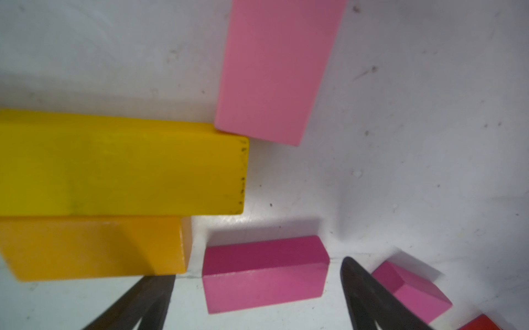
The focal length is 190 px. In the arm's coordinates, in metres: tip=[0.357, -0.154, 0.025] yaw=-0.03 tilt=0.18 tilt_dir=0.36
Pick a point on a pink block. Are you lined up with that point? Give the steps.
Pink block: at (258, 274)
Going straight down, the gripper lands at: (260, 267)
Error right in the picture ≈ -0.002 m
Error up in the picture ≈ 0.007 m, ignoring height (the point only appears below the landing spot because of the viewpoint)
Picture right, in the arm's axes = (cos(yaw), sin(yaw)) = (cos(-0.03), sin(-0.03)) = (1.000, -0.030)
Picture up, in the arm's axes = (-sin(yaw), cos(yaw)) = (0.030, 1.000)
Move = error right * picture right + error up * picture up = -0.002 * (1.000, -0.030) + 0.007 * (0.030, 1.000) = (-0.002, 0.007) m
New position = tip + move = (0.357, -0.154) + (-0.002, 0.007) = (0.355, -0.147) m
Length of the move = sqrt((-0.002)^2 + 0.007^2) = 0.007 m
Lined up (within 0.02 m)? 0.007 < 0.02, so yes
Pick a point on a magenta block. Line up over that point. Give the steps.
Magenta block: at (414, 290)
Going straight down, the gripper lands at: (260, 267)
Error right in the picture ≈ 0.090 m
Error up in the picture ≈ -0.025 m
Picture right, in the arm's axes = (cos(yaw), sin(yaw)) = (cos(-0.03), sin(-0.03)) = (1.000, -0.030)
Picture up, in the arm's axes = (-sin(yaw), cos(yaw)) = (0.030, 1.000)
Move = error right * picture right + error up * picture up = 0.090 * (1.000, -0.030) + (-0.025) * (0.030, 1.000) = (0.089, -0.028) m
New position = tip + move = (0.357, -0.154) + (0.089, -0.028) = (0.446, -0.182) m
Length of the move = sqrt(0.089^2 + (-0.028)^2) = 0.093 m
Already lined up (within 0.02 m)? 0.093 >= 0.02, so no
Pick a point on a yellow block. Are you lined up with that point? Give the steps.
Yellow block: at (52, 248)
Going straight down, the gripper lands at: (260, 267)
Error right in the picture ≈ -0.073 m
Error up in the picture ≈ 0.034 m
Picture right, in the arm's axes = (cos(yaw), sin(yaw)) = (cos(-0.03), sin(-0.03)) = (1.000, -0.030)
Picture up, in the arm's axes = (-sin(yaw), cos(yaw)) = (0.030, 1.000)
Move = error right * picture right + error up * picture up = -0.073 * (1.000, -0.030) + 0.034 * (0.030, 1.000) = (-0.072, 0.036) m
New position = tip + move = (0.357, -0.154) + (-0.072, 0.036) = (0.285, -0.118) m
Length of the move = sqrt((-0.072)^2 + 0.036^2) = 0.080 m
Lined up (within 0.02 m)? 0.080 >= 0.02, so no
